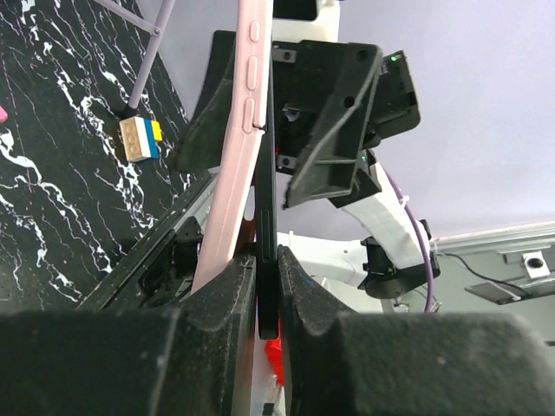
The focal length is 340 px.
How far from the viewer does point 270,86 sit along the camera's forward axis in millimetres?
120

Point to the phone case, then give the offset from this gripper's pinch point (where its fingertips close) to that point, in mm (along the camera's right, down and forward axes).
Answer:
[238, 165], offset (-9, -34, -33)

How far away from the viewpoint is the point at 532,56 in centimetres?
57.1

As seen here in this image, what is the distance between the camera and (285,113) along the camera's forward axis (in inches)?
10.43

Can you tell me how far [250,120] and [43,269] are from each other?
0.37 m

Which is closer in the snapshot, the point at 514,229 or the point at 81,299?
the point at 81,299

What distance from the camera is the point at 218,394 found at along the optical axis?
0.203 feet

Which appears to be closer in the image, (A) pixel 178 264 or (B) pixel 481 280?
(A) pixel 178 264

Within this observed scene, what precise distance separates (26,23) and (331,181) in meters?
0.44

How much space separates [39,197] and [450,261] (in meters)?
0.81

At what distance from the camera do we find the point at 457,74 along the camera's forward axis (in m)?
0.61

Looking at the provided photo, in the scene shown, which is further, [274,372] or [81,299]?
[274,372]

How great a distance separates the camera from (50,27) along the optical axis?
445 mm

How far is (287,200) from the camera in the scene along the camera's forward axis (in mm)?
185

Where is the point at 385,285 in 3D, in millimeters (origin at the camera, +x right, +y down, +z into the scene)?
(177, 116, 525)

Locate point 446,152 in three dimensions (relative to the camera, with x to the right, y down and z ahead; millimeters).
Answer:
(358, -118, 689)

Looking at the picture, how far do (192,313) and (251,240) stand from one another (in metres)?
0.06

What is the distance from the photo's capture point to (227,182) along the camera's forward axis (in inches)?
4.62
